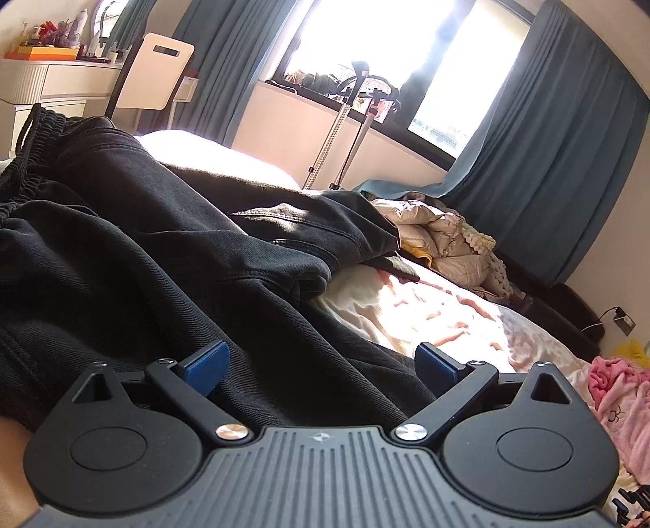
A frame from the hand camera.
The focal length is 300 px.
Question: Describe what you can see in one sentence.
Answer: My gripper is in front of a dark garment lying on a bed in a sunlit bedroom, with a chair, a white dressing table and a window in the background.

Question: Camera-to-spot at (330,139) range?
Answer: 4.2ft

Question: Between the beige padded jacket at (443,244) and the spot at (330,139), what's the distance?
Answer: 2.2ft

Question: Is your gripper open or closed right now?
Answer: My gripper is open.

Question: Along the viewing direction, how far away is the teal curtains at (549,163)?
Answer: 4.4ft

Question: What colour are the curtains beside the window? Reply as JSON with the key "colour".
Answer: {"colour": "blue"}

